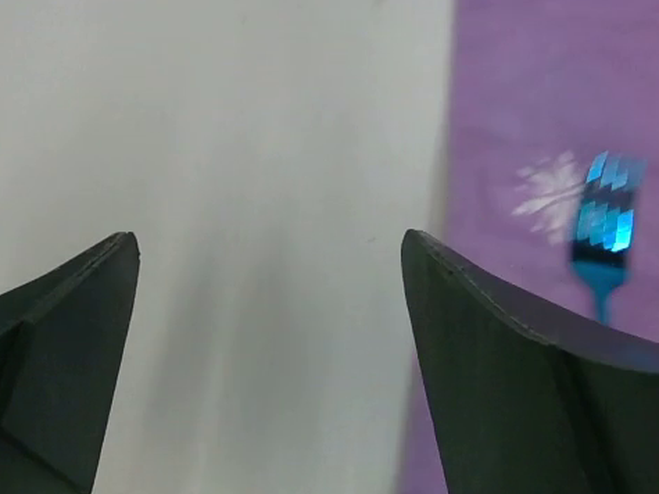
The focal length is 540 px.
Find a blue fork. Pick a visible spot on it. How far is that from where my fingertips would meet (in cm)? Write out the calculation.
Where the fingertips would meet: pixel (267, 247), depth ≈ 14.9 cm
Blue fork: pixel (606, 211), depth ≈ 24.1 cm
Forward = object depth - fingertip depth = 24.1 - 14.9 = 9.2 cm
Right of the fingertips ≈ 15.3 cm
Down from the fingertips ≈ -0.4 cm
Total distance = √(forward² + right² + down²) = √(9.2² + 15.3² + (-0.4)²) = 17.9 cm
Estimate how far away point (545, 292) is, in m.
0.230
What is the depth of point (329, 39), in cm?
30.2
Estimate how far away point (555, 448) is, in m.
0.069
